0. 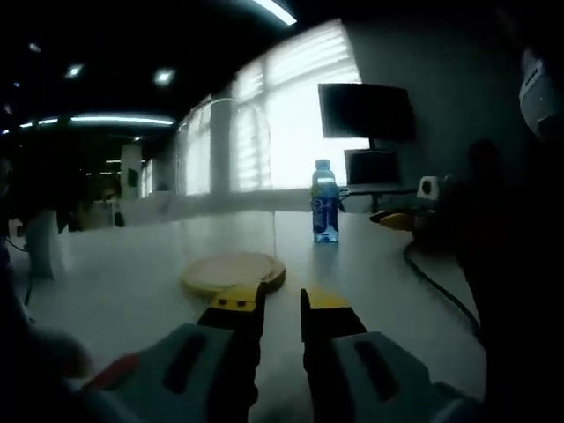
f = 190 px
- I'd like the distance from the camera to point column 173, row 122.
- 346.1cm.
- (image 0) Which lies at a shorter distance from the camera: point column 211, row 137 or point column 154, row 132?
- Point column 211, row 137.
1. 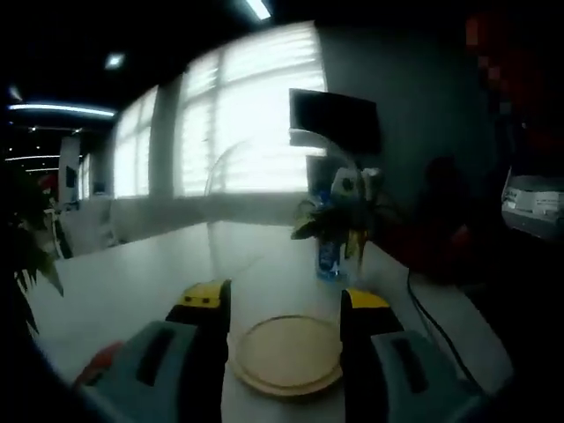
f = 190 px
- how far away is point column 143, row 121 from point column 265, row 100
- 221.8cm.
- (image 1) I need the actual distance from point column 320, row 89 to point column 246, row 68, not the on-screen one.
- 88.4cm.
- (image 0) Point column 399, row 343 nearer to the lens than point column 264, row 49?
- Yes.
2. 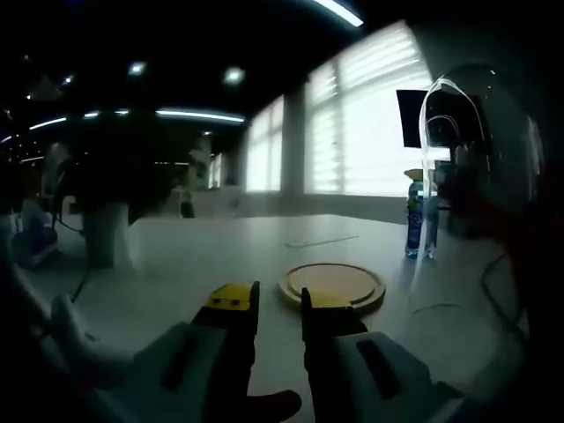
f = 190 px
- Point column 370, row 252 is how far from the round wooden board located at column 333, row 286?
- 25.5cm.
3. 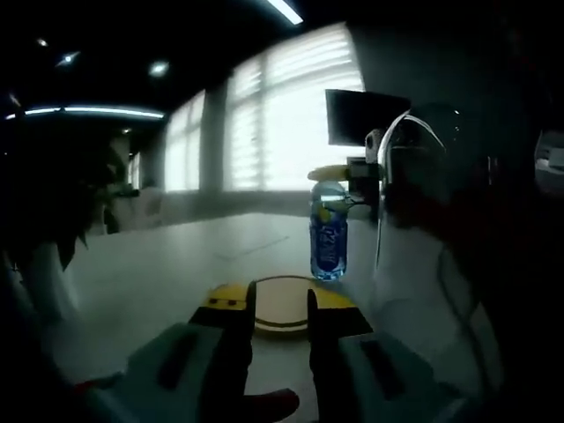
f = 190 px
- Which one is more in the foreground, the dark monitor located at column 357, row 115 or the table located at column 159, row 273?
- The table.
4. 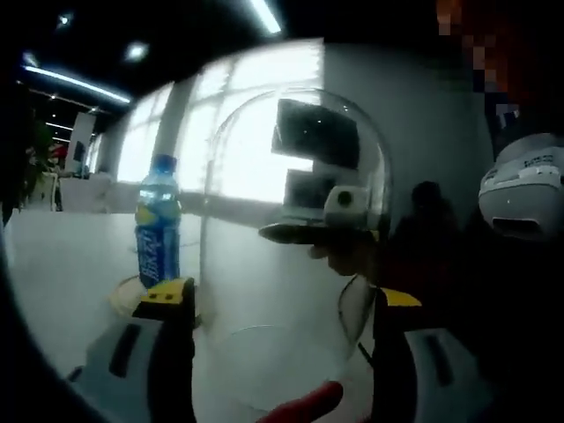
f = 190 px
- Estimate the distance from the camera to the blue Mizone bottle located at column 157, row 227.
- 19.1cm.
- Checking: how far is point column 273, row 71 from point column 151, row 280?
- 210.4cm.
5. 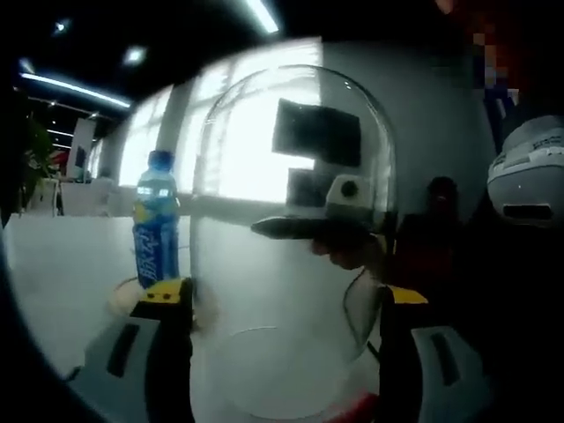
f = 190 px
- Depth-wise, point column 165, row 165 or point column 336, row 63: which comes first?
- Point column 165, row 165.
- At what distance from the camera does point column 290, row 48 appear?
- 157.4cm.
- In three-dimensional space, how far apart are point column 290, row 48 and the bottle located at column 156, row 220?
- 227.2cm.
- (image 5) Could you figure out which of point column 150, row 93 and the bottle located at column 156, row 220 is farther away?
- Point column 150, row 93.
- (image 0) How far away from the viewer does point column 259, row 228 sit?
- 26.5cm.
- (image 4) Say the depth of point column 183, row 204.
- 186.8cm.
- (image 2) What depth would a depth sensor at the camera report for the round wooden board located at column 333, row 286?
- 25.0cm.
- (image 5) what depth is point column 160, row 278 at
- 18.7cm.
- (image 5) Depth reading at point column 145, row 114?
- 250.9cm.
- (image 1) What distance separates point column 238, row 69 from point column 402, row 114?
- 171.1cm.
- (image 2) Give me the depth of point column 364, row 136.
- 164.5cm.
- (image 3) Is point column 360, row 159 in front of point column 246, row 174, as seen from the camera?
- Yes.
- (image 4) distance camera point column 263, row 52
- 170.2cm.
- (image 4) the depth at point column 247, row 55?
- 177.3cm.
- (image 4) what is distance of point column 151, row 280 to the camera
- 18.6cm.
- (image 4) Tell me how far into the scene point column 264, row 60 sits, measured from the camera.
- 169.2cm.
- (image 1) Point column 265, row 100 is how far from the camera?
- 155.3cm.
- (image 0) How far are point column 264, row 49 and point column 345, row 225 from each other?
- 264.2cm.
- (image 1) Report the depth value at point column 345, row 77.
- 128.2cm.
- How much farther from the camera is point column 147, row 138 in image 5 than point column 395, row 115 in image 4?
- 113.6cm.
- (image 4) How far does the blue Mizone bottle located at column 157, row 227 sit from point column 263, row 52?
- 240.0cm.
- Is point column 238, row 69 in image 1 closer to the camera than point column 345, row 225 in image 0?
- No.
